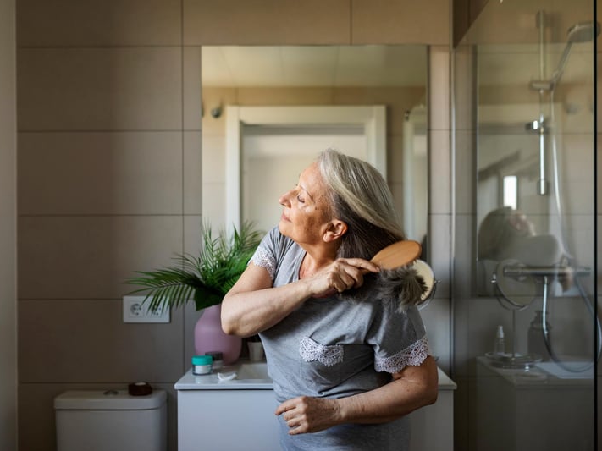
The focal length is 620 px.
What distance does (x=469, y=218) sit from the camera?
192 cm

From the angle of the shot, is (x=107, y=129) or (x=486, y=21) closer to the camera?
(x=486, y=21)

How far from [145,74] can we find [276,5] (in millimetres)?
503

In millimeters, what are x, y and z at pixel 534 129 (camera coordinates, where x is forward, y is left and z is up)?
(1422, -537, 220)

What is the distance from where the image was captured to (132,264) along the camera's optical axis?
2135 millimetres

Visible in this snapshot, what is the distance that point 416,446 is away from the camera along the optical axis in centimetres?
175

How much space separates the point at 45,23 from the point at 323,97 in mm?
980

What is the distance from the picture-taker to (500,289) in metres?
1.63

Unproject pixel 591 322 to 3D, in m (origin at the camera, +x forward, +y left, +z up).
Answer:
(1.21, -0.57, -0.19)

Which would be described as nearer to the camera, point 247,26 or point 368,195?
point 368,195

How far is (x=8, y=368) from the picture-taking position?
82.1 inches

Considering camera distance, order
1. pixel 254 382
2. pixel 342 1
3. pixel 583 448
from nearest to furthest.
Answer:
pixel 583 448 → pixel 254 382 → pixel 342 1

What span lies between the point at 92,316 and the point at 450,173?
131cm

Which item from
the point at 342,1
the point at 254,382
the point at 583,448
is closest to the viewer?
the point at 583,448

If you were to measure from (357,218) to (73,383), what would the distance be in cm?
134

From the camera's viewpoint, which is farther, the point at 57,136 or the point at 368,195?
the point at 57,136

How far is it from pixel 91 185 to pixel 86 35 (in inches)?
20.1

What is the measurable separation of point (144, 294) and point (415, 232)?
3.09 feet

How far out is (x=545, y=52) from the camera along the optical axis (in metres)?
1.37

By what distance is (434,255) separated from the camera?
83.6 inches

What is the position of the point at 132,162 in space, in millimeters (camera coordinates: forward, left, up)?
(2137, 574, 216)

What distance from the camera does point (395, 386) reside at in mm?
1301

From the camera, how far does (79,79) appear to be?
7.02 ft
